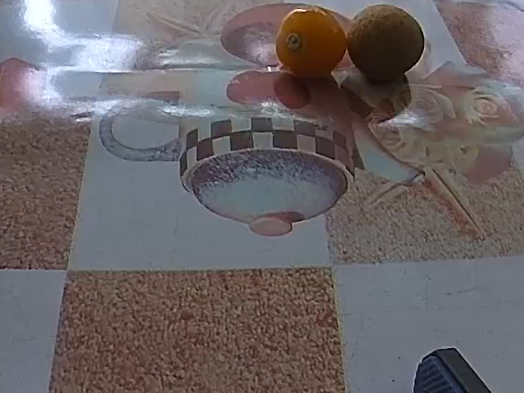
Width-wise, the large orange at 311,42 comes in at 2 cm.
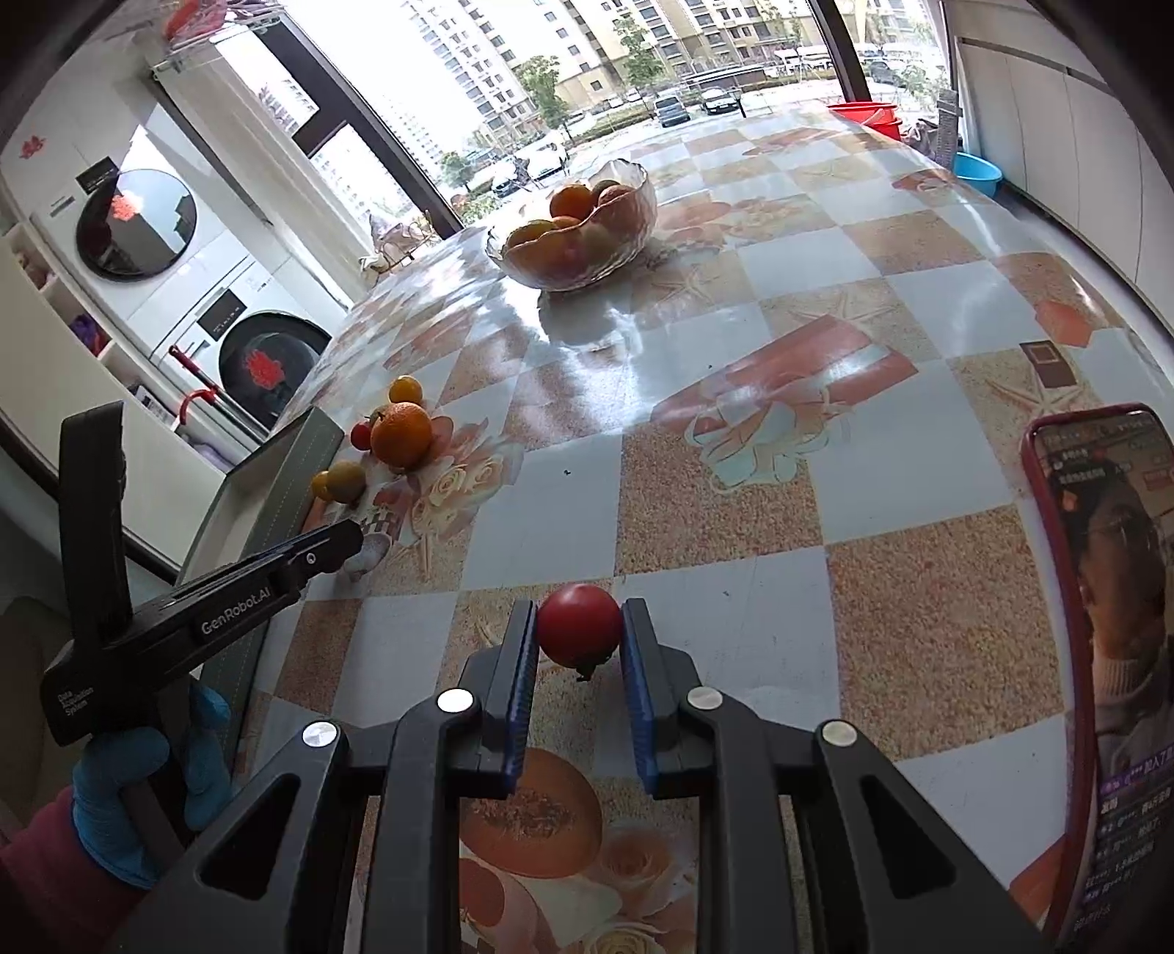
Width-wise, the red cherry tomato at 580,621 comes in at 2 cm.
